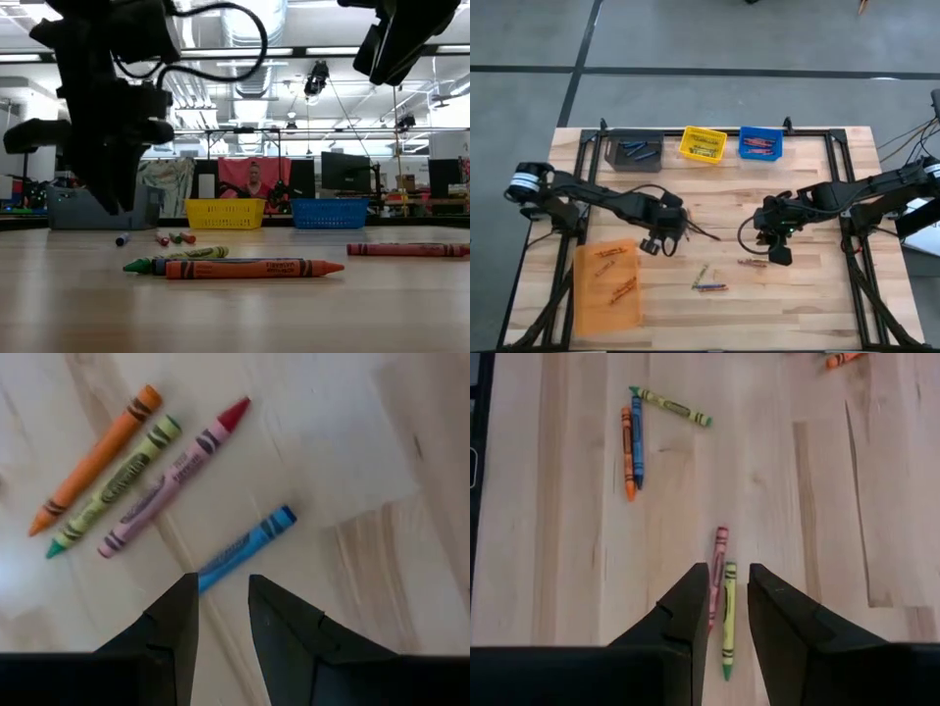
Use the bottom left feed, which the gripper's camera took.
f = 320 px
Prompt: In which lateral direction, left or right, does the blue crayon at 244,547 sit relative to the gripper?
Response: right

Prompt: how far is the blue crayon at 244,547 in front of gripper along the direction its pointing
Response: 3 cm

